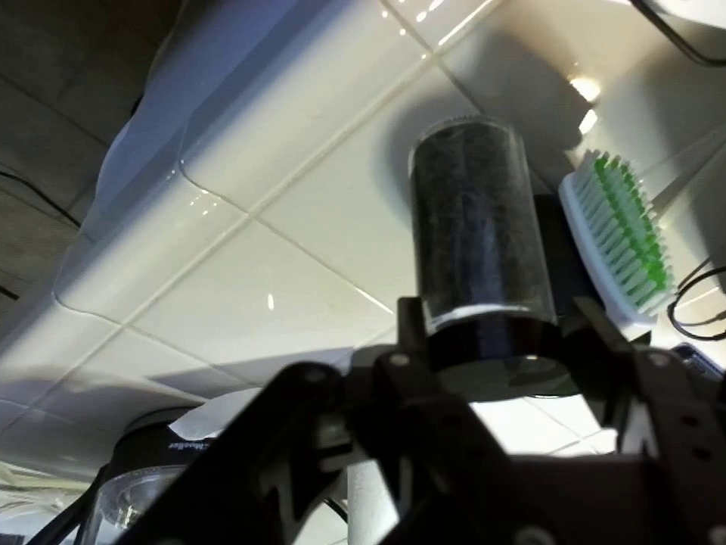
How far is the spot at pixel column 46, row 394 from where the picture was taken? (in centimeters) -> around 49.8 centimeters
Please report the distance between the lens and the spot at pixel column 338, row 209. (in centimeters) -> around 36.5 centimeters
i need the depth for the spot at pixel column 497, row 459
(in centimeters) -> around 8.6 centimeters
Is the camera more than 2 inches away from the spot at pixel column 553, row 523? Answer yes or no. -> yes
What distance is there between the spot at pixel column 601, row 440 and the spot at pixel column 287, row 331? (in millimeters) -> around 395 millimeters
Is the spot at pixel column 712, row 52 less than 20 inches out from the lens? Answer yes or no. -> yes
